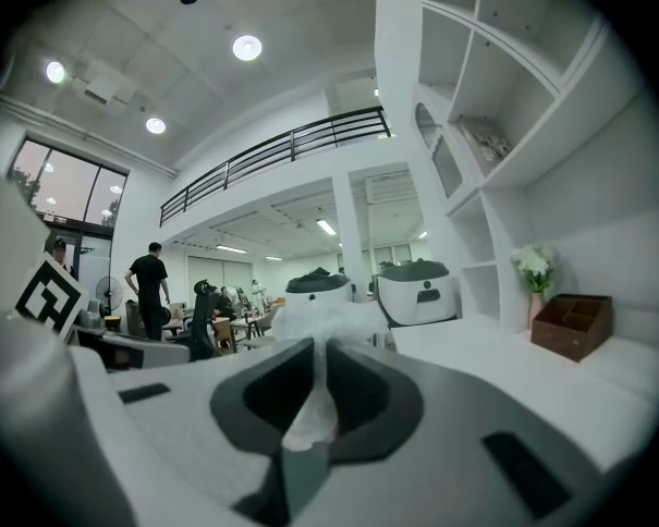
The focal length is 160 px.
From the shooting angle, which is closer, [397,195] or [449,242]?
[449,242]

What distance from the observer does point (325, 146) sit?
7.474 ft

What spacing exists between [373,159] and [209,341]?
2807 millimetres

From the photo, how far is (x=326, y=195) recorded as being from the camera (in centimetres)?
284.6

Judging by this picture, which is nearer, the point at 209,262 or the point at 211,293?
the point at 211,293

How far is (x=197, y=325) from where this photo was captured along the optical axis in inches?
54.13

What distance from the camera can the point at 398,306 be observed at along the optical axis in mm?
1035

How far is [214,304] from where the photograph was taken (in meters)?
1.451

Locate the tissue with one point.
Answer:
(322, 329)

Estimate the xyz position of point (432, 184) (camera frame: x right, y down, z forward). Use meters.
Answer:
(0.943, -0.713, 1.276)

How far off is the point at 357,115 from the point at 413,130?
218.0 cm

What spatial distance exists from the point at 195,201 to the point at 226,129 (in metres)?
1.867

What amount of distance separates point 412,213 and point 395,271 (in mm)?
3695

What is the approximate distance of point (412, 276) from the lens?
1.029m

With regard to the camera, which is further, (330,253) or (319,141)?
(330,253)

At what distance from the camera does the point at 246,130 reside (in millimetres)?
2791

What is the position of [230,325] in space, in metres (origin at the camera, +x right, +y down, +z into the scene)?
(-1.549, 0.974, 2.264)

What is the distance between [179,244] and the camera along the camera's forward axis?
385.1 centimetres
